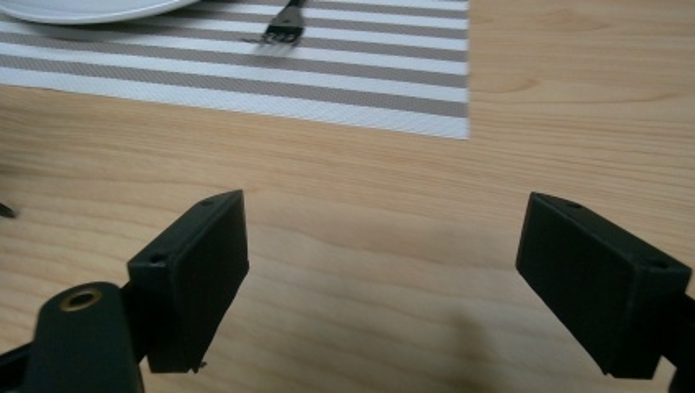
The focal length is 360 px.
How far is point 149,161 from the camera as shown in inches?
6.49

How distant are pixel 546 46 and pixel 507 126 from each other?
3.00 inches

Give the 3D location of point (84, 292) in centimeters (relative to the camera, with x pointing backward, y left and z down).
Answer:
(-6.2, 4.6, 1.7)

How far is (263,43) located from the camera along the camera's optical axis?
215mm

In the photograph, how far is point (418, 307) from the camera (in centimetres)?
12.3

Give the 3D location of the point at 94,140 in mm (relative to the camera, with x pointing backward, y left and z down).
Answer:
(-174, 124, -28)

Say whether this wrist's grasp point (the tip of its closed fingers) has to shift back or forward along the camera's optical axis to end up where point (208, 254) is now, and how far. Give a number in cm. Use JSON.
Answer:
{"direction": "back", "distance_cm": 3.6}

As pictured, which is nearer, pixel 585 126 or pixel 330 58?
pixel 585 126

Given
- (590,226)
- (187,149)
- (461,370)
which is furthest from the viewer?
(187,149)

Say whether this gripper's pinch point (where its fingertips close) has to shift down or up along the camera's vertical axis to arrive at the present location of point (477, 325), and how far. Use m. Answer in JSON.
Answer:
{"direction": "down", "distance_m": 0.035}

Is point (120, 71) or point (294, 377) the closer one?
point (294, 377)

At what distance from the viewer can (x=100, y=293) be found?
62 millimetres

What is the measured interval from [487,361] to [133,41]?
257mm

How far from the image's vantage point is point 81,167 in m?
0.163

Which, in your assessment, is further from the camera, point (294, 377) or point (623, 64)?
point (623, 64)

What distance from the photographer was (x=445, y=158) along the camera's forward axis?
0.160m

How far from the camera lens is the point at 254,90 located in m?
0.191

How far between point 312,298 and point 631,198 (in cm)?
13.6

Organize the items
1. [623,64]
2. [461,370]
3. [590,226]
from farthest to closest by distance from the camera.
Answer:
[623,64], [461,370], [590,226]

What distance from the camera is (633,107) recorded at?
176 millimetres

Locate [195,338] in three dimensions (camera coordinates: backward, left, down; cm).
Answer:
(-7.1, 3.0, 2.8)

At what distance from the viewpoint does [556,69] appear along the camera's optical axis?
194 mm

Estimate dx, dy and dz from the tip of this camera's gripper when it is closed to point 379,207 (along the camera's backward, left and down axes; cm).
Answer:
(-3.4, -0.5, -0.4)

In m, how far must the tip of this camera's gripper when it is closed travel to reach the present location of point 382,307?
0.032

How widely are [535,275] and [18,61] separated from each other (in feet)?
0.959

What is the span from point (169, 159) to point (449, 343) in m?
0.142

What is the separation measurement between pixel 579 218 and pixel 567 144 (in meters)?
0.102
